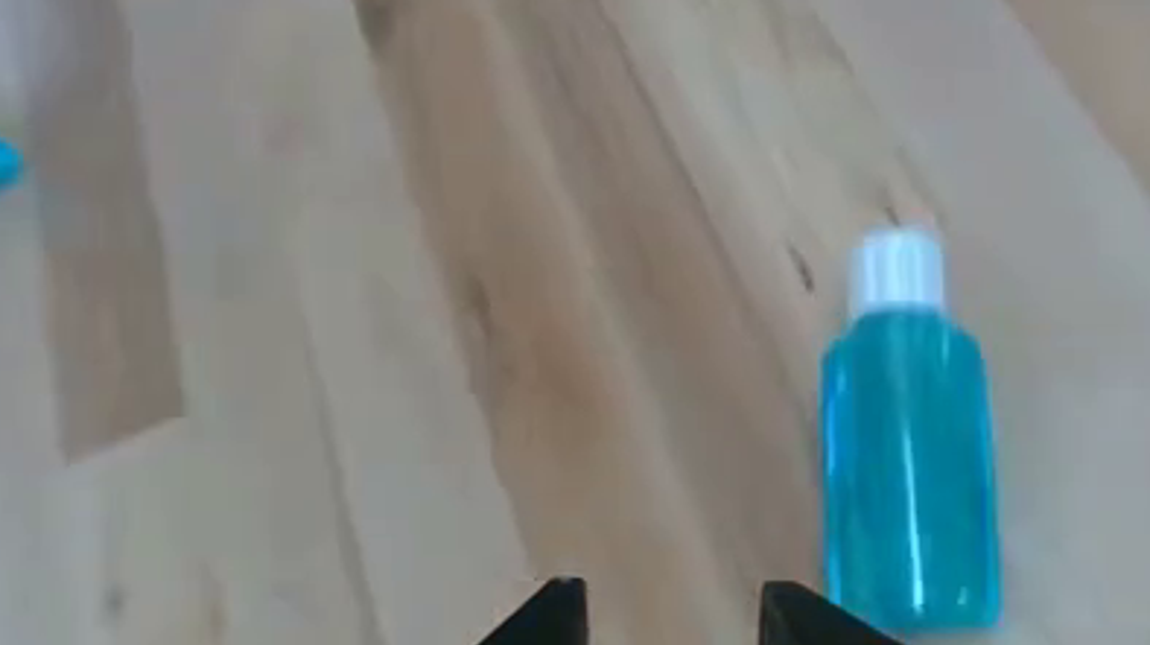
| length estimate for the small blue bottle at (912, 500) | 9.2 centimeters |
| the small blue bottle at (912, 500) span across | 3.6 centimeters |
